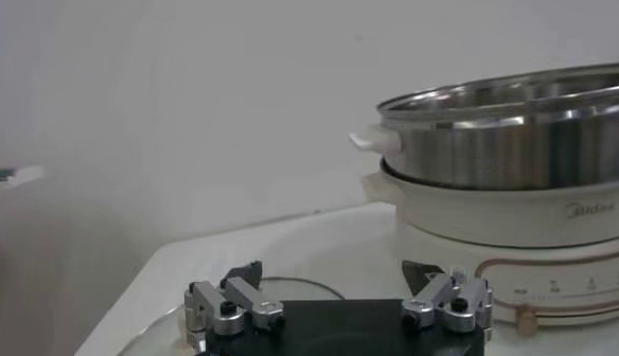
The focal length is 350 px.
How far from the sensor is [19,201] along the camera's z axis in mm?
673

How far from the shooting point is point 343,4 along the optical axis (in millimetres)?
627

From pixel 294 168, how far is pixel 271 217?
11.2cm

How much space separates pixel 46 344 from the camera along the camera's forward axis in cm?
75.9

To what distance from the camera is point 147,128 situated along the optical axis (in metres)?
0.66

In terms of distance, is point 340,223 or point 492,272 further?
point 340,223

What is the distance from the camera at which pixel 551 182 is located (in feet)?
0.90

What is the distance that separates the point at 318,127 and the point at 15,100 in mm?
548

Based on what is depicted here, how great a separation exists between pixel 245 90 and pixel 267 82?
0.145 ft

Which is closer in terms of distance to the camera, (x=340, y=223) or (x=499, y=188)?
(x=499, y=188)

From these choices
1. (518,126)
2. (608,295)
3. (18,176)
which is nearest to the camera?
(518,126)

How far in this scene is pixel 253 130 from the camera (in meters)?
0.67

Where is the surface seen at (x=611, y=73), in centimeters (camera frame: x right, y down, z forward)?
(35.0, -12.1, 39.7)

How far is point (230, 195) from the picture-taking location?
27.67 inches

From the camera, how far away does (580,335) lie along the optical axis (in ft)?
1.01

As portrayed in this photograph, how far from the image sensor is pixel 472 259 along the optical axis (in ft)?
1.06

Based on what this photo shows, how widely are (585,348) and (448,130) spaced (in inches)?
8.92

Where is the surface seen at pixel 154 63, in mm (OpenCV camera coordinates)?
(-278, -206, 630)

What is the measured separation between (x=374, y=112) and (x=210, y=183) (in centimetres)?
35.3

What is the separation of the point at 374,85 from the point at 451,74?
0.15 metres

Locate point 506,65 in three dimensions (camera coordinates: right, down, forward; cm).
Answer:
(38.6, -22.1, 67.7)

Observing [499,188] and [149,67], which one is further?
[149,67]

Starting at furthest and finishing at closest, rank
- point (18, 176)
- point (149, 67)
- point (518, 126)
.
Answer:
point (149, 67)
point (18, 176)
point (518, 126)
